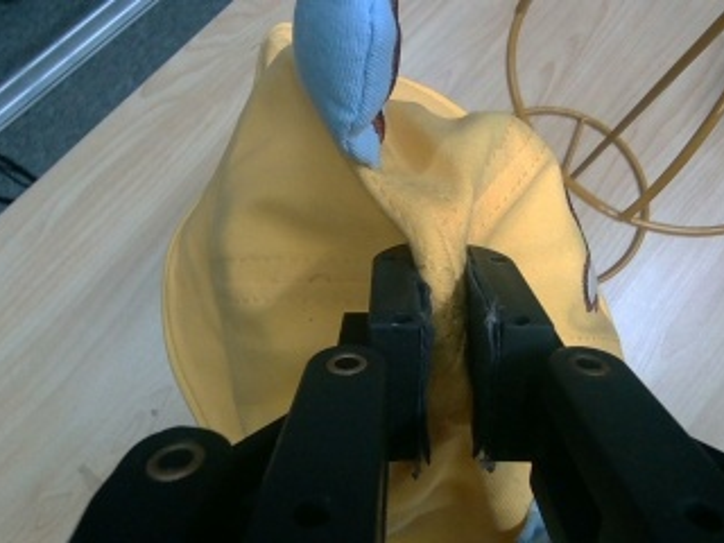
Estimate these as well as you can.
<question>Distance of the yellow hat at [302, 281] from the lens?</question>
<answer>about 5 inches</answer>
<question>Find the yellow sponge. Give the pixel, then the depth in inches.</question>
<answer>can't see any yellow sponge</answer>
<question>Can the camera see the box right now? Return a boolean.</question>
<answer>false</answer>
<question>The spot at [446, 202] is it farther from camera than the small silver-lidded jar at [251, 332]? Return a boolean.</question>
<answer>no small silver-lidded jar visible</answer>
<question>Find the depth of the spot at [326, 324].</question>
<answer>about 5 inches</answer>
